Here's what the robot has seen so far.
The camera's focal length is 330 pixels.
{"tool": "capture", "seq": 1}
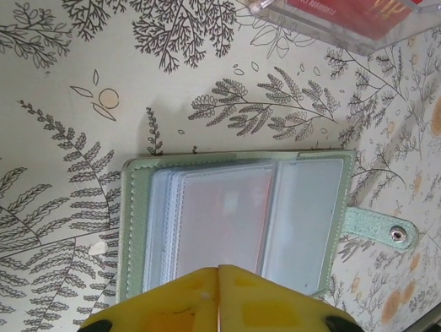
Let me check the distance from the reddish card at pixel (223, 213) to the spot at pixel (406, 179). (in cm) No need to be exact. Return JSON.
{"estimate_cm": 22}
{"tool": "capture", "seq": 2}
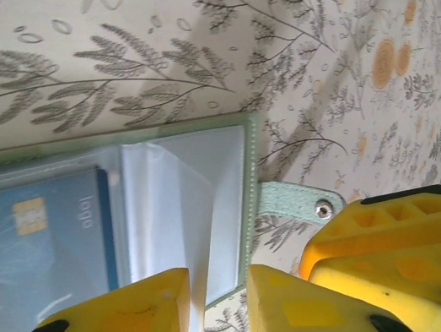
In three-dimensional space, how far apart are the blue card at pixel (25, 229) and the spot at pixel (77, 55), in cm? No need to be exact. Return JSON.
{"estimate_cm": 6}
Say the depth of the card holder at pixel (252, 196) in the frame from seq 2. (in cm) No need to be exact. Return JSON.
{"estimate_cm": 18}
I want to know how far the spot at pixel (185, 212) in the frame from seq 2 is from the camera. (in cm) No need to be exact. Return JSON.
{"estimate_cm": 15}
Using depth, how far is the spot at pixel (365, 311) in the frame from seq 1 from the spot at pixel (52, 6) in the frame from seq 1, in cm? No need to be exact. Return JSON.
{"estimate_cm": 34}
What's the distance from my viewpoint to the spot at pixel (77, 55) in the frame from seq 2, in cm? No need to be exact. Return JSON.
{"estimate_cm": 11}
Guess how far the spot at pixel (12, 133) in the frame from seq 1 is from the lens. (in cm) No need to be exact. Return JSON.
{"estimate_cm": 10}
